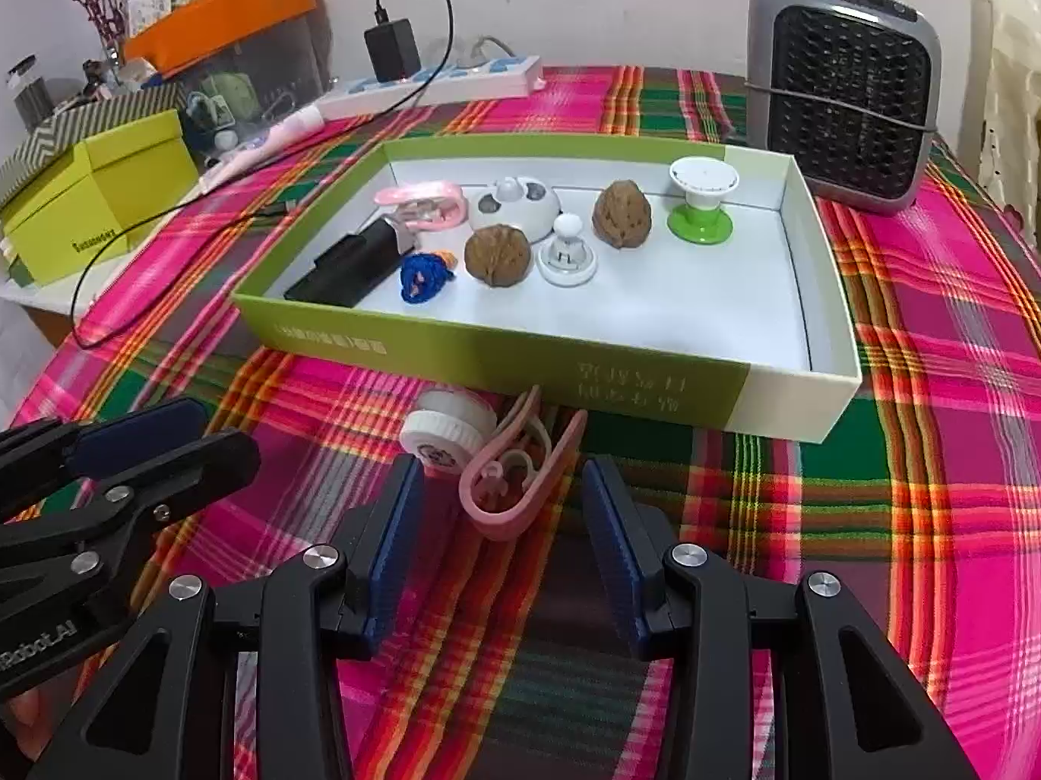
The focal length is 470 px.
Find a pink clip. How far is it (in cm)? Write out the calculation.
Location: (424, 204)
Opposite edges: (394, 211), (466, 201)
Size in pixels = sqrt((466 - 394)^2 + (211 - 201)^2) = 73 px
Real size: about 3.7 cm
Distance from the camera = focal length * real size / size in pixels = 470 * 3.7 / 73 = 23.8 cm
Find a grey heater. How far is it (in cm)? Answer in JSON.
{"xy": [842, 64], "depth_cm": 15.5}
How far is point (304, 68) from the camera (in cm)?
53.3
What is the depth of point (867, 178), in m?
0.185
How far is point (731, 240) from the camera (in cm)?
20.1
